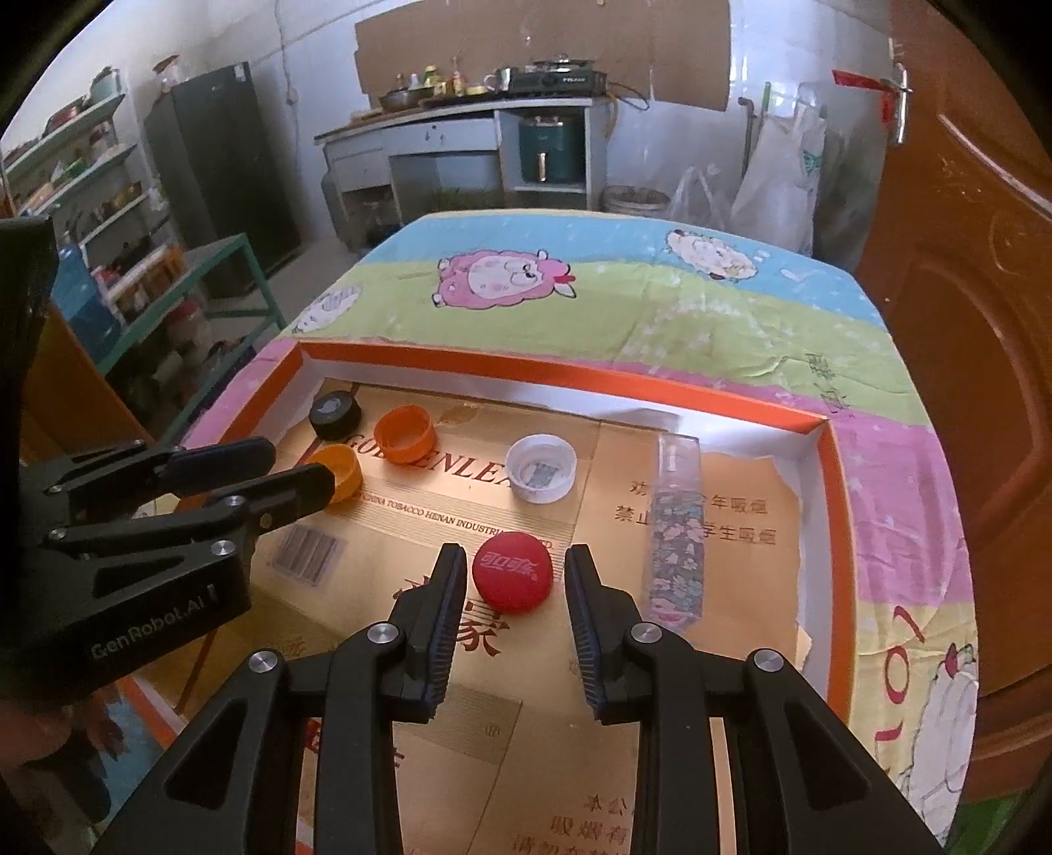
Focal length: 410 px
> How wide must the gripper open to fit around the orange lid at (403, 435)? In m, please.
approximately 0.029 m
> Looking at this photo, what's the depth of the orange lid at (403, 435)? In m, please.
approximately 0.199 m
> how far apart the red cap at (513, 562) and the orange lid at (403, 435)
In m, please.
approximately 0.093 m
> What is the depth value of the red cap at (513, 562)? In m, please.
approximately 0.142 m
